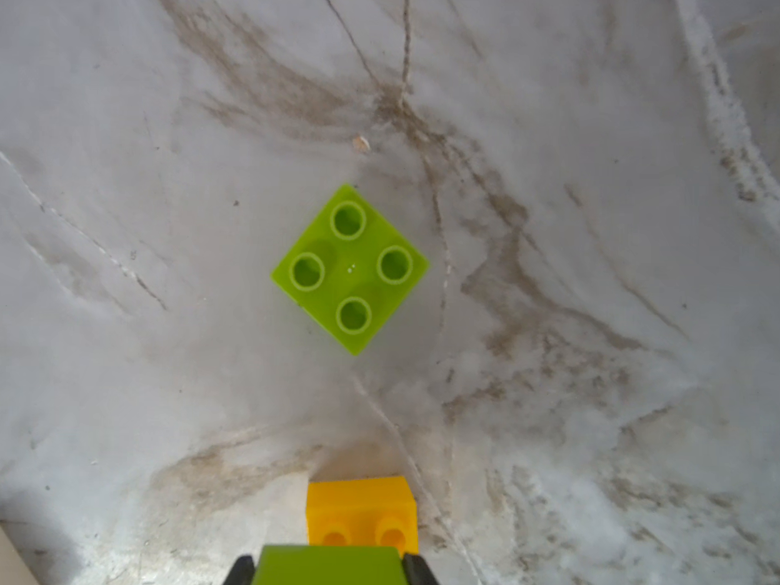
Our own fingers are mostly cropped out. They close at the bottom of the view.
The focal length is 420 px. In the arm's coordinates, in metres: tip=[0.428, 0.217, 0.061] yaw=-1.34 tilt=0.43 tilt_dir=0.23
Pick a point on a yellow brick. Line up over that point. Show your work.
Yellow brick: pixel (358, 511)
Going straight down, the gripper lands at: (333, 579)
Error right in the picture ≈ 0.007 m
Error up in the picture ≈ 0.004 m
Picture right, in the arm's axes = (cos(yaw), sin(yaw)) = (cos(-1.34), sin(-1.34)) = (0.229, -0.973)
Picture up, in the arm's axes = (-sin(yaw), cos(yaw)) = (0.973, 0.229)
Move = error right × picture right + error up × picture up = 0.007 × (0.229, -0.973) + 0.004 × (0.973, 0.229) = (0.005, -0.006) m
Goal = tip + move = (0.428, 0.217) + (0.005, -0.006) = (0.433, 0.211) m
Distance to move = √(0.005² + (-0.006)²) = 0.008 m
Lined up before moving (within 0.02 m)? 0.008 < 0.02, so yes
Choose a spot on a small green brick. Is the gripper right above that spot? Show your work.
Small green brick: pixel (349, 269)
Going straight down, the gripper lands at: (333, 579)
Error right in the picture ≈ 0.004 m
Error up in the picture ≈ 0.067 m
Picture right, in the arm's axes = (cos(yaw), sin(yaw)) = (cos(-1.34), sin(-1.34)) = (0.229, -0.973)
Picture up, in the arm's axes = (-sin(yaw), cos(yaw)) = (0.973, 0.229)
Move = error right × picture right + error up × picture up = 0.004 × (0.229, -0.973) + 0.067 × (0.973, 0.229) = (0.066, 0.011) m
Goal = tip + move = (0.428, 0.217) + (0.066, 0.011) = (0.494, 0.228) m
Distance to move = √(0.066² + 0.011²) = 0.067 m
Lined up (within 0.02 m)? 0.067 ≥ 0.02, so no
